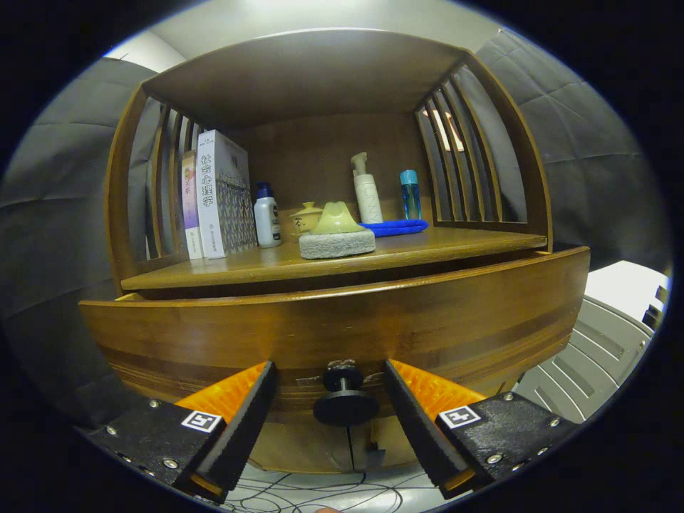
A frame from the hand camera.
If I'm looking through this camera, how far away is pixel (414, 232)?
approximately 387 mm
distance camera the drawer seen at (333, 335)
approximately 135 mm
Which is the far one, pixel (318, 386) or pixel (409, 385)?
pixel (318, 386)
